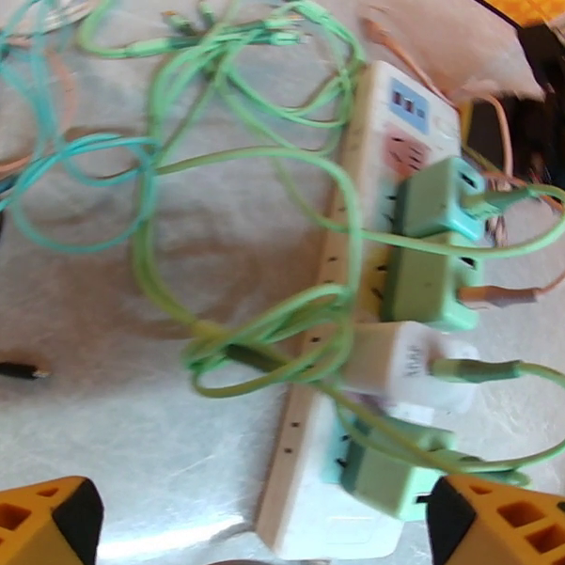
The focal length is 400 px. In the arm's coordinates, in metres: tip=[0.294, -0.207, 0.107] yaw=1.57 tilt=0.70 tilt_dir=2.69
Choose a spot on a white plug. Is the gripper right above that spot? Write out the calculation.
White plug: pixel (390, 358)
Spot straight below the gripper: (189, 429)
Error right in the picture ≈ 0.053 m
Error up in the picture ≈ 0.034 m
Picture right, in the arm's axes = (cos(yaw), sin(yaw)) = (cos(1.57), sin(1.57)) = (0.001, 1.000)
Picture up, in the arm's axes = (-sin(yaw), cos(yaw)) = (-1.000, 0.001)
Move = error right × picture right + error up × picture up = 0.053 × (0.001, 1.000) + 0.034 × (-1.000, 0.001) = (-0.034, 0.053) m
Target = tip + move = (0.294, -0.207) + (-0.034, 0.053) = (0.260, -0.154) m
Distance to move = √((-0.034)² + 0.053²) = 0.063 m
Lined up (within 0.02 m)? 0.063 ≥ 0.02, so no
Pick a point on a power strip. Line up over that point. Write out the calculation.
Power strip: pixel (403, 130)
Spot straight below the gripper: (189, 429)
Error right in the picture ≈ 0.117 m
Error up in the picture ≈ 0.168 m
Picture right, in the arm's axes = (cos(yaw), sin(yaw)) = (cos(1.57), sin(1.57)) = (0.001, 1.000)
Picture up, in the arm's axes = (-sin(yaw), cos(yaw)) = (-1.000, 0.001)
Move = error right × picture right + error up × picture up = 0.117 × (0.001, 1.000) + 0.168 × (-1.000, 0.001) = (-0.168, 0.117) m
Target = tip + move = (0.294, -0.207) + (-0.168, 0.117) = (0.126, -0.090) m
Distance to move = √((-0.168)² + 0.117²) = 0.205 m
Lined up already (within 0.02 m)? 0.205 ≥ 0.02, so no
